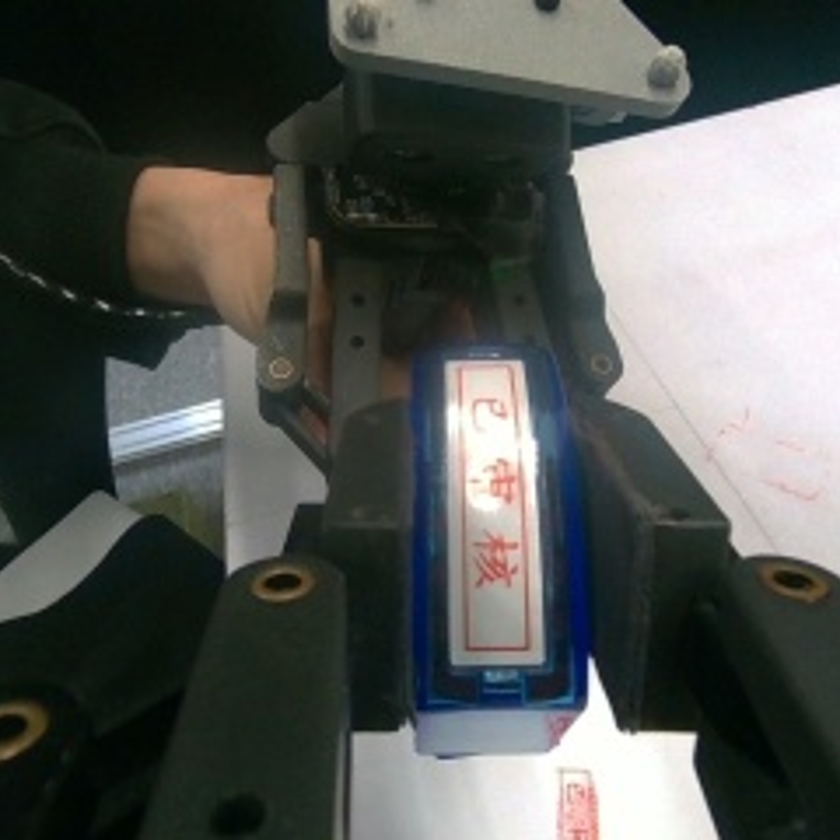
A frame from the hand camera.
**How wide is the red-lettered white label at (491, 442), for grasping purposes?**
1.0 cm

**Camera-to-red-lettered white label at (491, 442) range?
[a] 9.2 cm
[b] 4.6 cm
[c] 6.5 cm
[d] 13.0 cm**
a

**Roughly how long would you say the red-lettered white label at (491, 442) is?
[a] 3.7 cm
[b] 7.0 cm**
a

